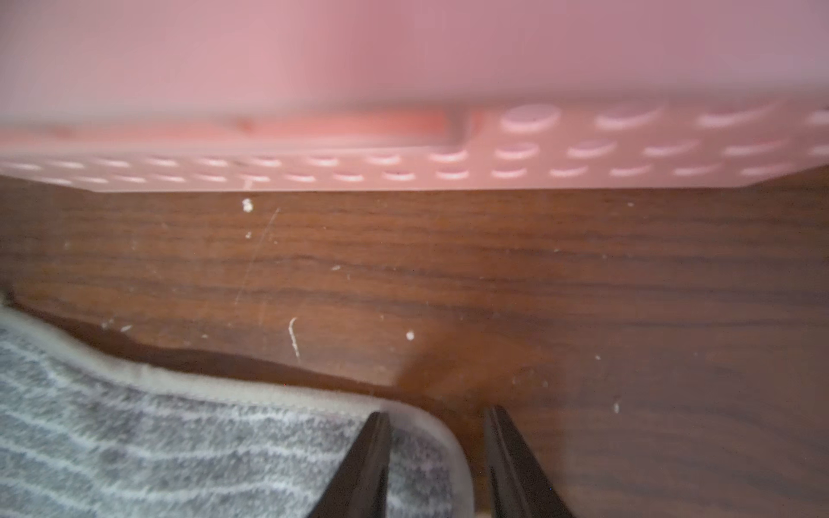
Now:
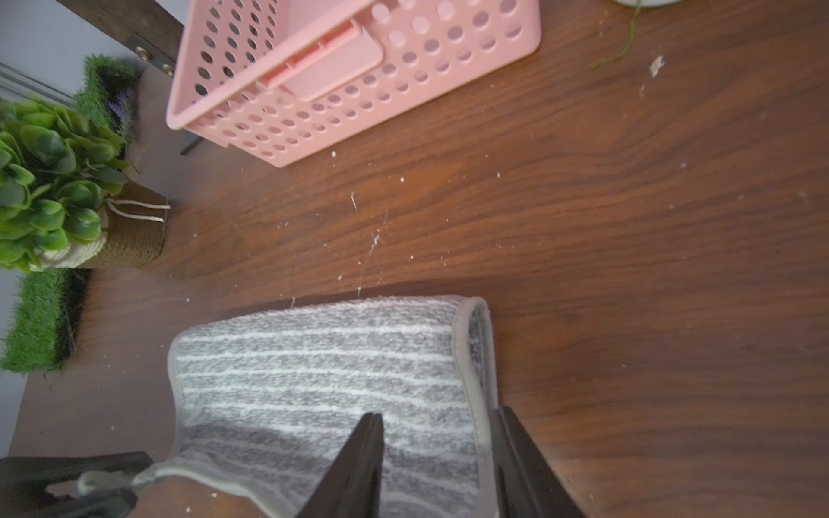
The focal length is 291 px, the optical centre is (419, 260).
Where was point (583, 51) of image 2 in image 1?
[826, 216]
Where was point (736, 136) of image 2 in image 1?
out of view
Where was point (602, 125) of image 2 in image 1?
out of view
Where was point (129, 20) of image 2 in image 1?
out of view
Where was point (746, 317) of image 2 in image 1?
out of view
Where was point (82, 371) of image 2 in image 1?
out of view
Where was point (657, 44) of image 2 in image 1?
out of view
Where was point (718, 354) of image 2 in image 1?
out of view
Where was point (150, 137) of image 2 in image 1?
out of view
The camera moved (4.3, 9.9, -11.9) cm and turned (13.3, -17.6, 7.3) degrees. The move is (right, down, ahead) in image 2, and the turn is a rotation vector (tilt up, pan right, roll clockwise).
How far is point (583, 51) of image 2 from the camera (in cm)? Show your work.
Match in image 1: (826, 216)
Lens distortion: small, but non-square pixels can throw off triangulation
Depth by eye ≈ 16.6 cm
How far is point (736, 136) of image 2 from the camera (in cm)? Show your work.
Match in image 1: out of view, so can't triangulate
Depth by eye ≈ 12.8 cm
